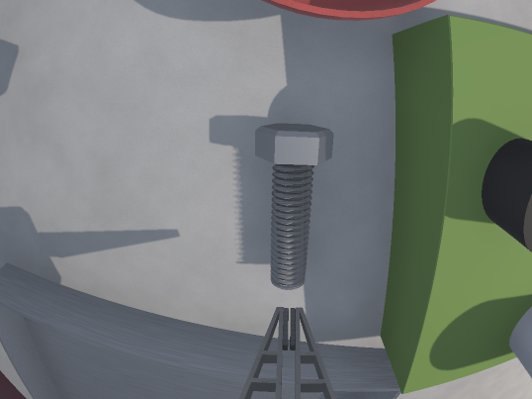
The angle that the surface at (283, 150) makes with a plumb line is 90 degrees.
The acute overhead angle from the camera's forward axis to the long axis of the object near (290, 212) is 3 degrees.
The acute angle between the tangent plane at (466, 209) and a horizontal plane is 0 degrees.
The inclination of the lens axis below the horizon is 69 degrees.
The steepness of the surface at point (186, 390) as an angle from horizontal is 0 degrees.
